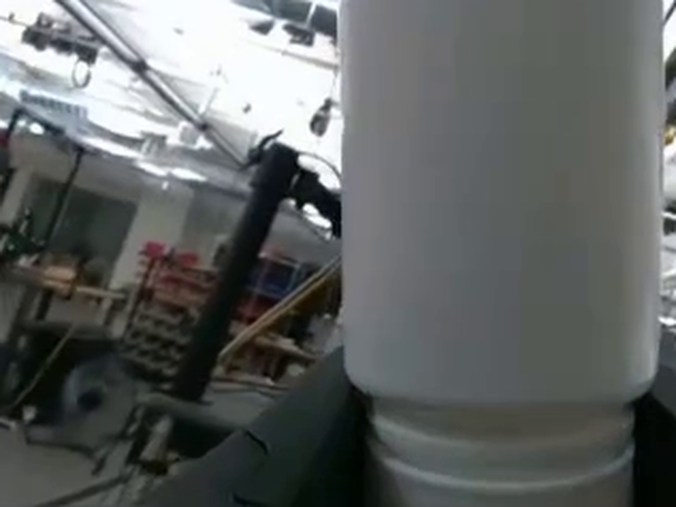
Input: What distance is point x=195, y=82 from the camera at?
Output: 523 cm.
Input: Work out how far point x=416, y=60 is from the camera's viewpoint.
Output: 8 cm.
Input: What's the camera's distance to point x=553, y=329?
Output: 8 cm.
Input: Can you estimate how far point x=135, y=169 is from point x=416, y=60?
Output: 528 cm.
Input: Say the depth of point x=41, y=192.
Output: 497 cm.
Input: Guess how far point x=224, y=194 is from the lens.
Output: 524 cm.
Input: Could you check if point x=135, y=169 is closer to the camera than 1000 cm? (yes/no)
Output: Yes.
